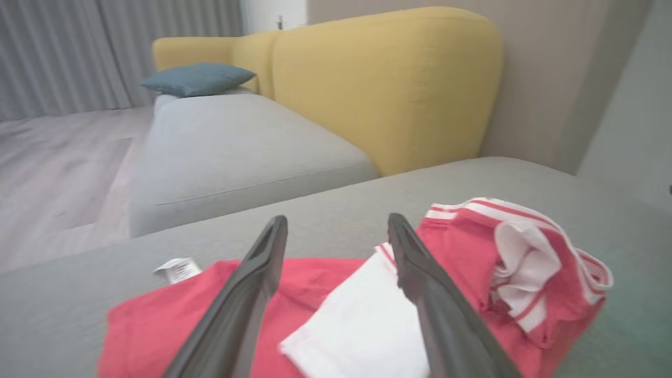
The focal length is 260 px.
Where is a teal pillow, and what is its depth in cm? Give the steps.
Pixel: (201, 79)
Edge pixels: (141, 83), (255, 75)
Apparent span = √((255 − 141)² + (83 − 75)²) = 114 px
True span ≈ 65.1 cm
Distance = focal length × true span ÷ apparent span = 260 × 65.1 ÷ 114 = 148.5 cm
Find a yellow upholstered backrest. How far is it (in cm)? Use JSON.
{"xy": [388, 75], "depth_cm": 62.1}
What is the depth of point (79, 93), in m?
2.58
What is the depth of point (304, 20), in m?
1.62
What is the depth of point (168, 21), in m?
2.72
